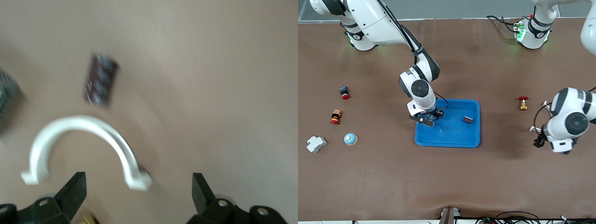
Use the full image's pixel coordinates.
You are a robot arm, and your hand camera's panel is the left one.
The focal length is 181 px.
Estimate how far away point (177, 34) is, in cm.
22.4
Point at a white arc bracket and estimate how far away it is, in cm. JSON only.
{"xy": [80, 123], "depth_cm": 25.8}
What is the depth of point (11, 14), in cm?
26.9
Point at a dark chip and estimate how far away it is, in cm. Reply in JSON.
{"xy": [99, 80], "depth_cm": 22.8}
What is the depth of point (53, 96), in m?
0.274
